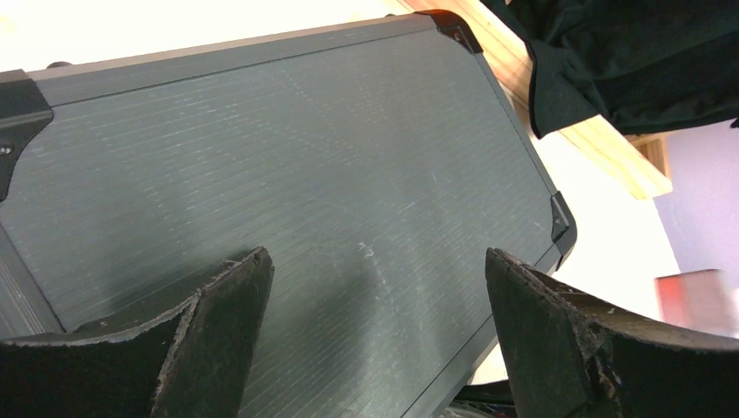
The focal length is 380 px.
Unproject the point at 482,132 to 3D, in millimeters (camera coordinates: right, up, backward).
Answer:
(74, 53, -261)

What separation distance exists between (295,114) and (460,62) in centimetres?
14.7

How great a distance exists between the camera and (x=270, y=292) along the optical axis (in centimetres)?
15.1

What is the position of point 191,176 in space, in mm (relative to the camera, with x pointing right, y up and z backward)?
(-72, 13, -146)

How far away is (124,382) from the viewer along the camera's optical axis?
0.07 m

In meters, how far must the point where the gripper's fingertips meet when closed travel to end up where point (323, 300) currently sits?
0.03

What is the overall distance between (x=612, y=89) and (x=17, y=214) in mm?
612

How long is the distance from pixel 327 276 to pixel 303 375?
4.1cm

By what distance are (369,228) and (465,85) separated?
5.60 inches

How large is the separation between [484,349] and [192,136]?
17.7 cm

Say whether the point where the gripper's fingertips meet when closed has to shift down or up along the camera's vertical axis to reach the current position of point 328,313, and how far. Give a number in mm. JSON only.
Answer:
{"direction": "down", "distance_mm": 26}

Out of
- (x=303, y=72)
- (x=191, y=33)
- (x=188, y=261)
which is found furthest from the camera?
(x=191, y=33)

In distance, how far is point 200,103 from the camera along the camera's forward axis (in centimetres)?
15.6

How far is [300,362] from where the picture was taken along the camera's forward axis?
148mm

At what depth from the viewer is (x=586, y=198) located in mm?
493

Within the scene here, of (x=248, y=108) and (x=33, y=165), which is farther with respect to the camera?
(x=248, y=108)

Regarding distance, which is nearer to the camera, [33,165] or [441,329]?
[33,165]

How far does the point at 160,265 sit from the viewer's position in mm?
131

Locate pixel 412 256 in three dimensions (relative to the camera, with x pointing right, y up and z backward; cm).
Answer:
(1.9, -2.5, -19.7)

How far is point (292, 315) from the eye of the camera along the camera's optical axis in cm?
15.3

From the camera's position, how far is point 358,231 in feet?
0.60

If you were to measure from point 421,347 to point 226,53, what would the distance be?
0.16m

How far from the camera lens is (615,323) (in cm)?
7.5

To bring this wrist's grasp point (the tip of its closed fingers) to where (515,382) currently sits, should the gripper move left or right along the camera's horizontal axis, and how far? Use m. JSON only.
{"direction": "right", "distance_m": 0.044}

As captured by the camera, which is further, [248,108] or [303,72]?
[303,72]

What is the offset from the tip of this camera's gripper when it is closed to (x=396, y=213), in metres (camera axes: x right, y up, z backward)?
(0.011, 0.017, -0.050)

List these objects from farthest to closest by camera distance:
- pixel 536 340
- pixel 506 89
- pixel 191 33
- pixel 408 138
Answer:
pixel 506 89, pixel 191 33, pixel 408 138, pixel 536 340
